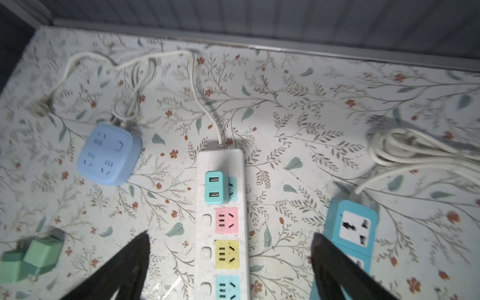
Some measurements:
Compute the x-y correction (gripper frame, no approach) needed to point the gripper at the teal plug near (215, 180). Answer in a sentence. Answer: Aligning the claw with the teal plug near (215, 180) in the gripper's frame takes 1.8 cm left and 5.1 cm down.
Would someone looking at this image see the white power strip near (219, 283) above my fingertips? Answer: No.
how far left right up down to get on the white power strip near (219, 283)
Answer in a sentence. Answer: Move the gripper 1.5 cm left and 17.6 cm down.
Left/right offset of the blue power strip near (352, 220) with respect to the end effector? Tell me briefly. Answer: About 16.6 cm right.
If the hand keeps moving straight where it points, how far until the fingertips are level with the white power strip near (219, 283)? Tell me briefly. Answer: Roughly 6.6 cm.
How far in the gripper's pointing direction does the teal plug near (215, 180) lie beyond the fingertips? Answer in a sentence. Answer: It's 11.8 cm.
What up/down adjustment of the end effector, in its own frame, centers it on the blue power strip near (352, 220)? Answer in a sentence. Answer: The up/down offset of the blue power strip near (352, 220) from the tool axis, in the gripper's frame, is 9.8 cm down.
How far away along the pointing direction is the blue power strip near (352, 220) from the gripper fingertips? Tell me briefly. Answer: About 9.6 cm, forward only.
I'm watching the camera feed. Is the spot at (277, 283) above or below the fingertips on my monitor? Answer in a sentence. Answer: In the image, the spot at (277, 283) is below the fingertips.
